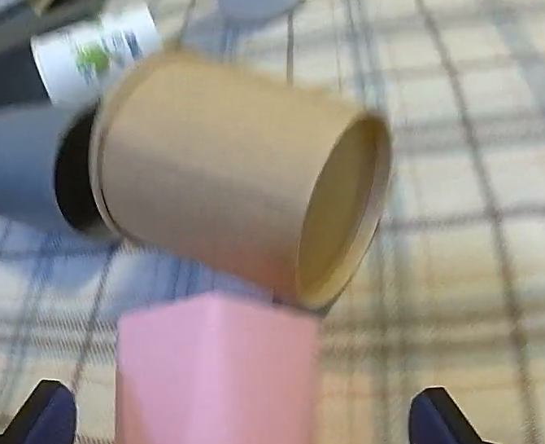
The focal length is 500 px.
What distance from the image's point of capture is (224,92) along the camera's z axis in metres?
0.167

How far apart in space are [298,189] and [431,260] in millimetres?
77

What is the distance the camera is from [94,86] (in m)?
0.303

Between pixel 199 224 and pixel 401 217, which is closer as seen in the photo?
pixel 199 224

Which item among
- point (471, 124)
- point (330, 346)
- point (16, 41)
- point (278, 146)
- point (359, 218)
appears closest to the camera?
point (278, 146)

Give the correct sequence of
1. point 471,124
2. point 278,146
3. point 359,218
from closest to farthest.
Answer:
point 278,146, point 359,218, point 471,124

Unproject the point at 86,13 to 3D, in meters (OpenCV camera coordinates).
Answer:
(-0.290, -0.336, 0.713)

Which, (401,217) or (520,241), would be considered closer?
(520,241)

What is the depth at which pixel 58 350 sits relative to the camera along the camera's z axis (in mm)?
221

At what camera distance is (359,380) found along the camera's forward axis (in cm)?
17.1

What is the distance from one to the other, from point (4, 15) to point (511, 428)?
44.92 inches

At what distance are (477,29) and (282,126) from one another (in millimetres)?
191

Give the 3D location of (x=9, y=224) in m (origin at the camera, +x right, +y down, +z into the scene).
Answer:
(-0.172, 0.000, 0.298)

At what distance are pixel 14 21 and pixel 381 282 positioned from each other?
1.053 metres

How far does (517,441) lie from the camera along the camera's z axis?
13.9cm

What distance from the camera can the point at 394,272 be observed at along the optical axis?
193 mm

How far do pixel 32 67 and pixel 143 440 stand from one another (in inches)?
32.60

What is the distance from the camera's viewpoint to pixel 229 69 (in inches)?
7.02

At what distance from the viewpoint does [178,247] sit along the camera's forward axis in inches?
7.14

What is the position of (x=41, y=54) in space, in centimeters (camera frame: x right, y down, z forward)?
(-14.8, -11.2, 29.0)

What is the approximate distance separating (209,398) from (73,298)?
14.5 centimetres

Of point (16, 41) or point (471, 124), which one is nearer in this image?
point (471, 124)

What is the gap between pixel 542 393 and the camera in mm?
145
